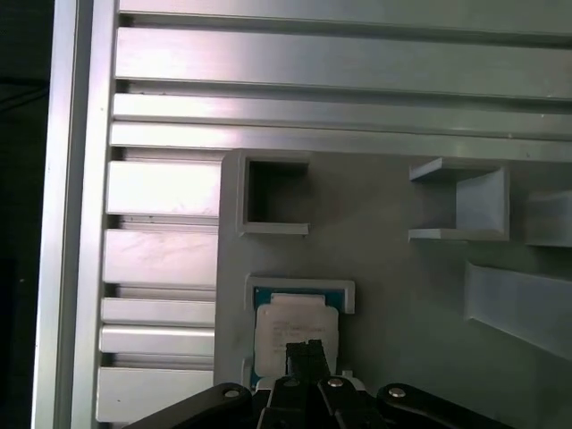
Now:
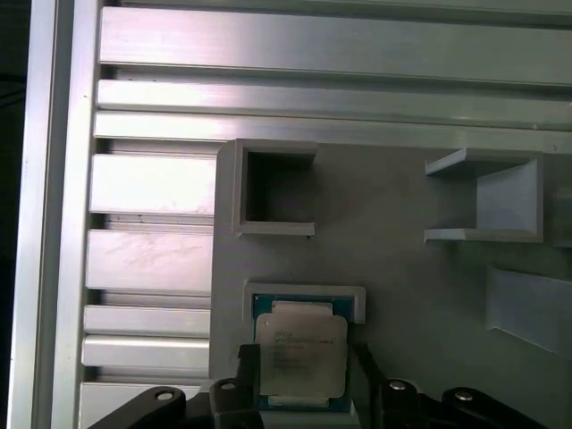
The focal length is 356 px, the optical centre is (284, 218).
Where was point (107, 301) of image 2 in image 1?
[122, 294]
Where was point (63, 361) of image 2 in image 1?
[83, 349]
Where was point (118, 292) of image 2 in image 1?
[131, 286]
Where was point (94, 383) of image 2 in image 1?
[110, 368]
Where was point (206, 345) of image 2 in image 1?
[210, 334]
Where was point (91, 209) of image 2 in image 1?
[108, 211]
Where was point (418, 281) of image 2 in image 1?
[403, 276]
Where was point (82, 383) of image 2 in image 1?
[100, 368]
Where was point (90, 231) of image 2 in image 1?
[107, 231]
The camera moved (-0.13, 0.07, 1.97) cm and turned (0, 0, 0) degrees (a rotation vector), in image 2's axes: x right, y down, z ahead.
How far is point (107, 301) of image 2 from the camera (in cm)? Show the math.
Match in image 1: (122, 294)
Lens distortion: small
Corrected for the turn = (122, 294) rotated by (0, 0, 0) degrees = (122, 294)
Shift in x = 122 - 107 = 15 px
Pixels from centre = 122 - 284 = -162 px
Depth = (focal length * move right - pixels from centre * move ahead) / shift = (356 * (-0.13) - (-162) * 1.97) / 15 = (-46.28 - (-319.14)) / 15 = 272.86 / 15 = 18.2 cm
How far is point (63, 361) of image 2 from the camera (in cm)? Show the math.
Match in image 1: (83, 349)
Lens distortion: small
Corrected for the turn = (83, 349) rotated by (0, 0, 0) degrees = (83, 349)
Shift in x = 83 - 63 = 20 px
Pixels from centre = 83 - 284 = -201 px
Depth = (focal length * move right - pixels from centre * move ahead) / shift = (356 * (-0.13) - (-201) * 1.97) / 20 = (-46.28 - (-395.97)) / 20 = 349.69 / 20 = 17.5 cm
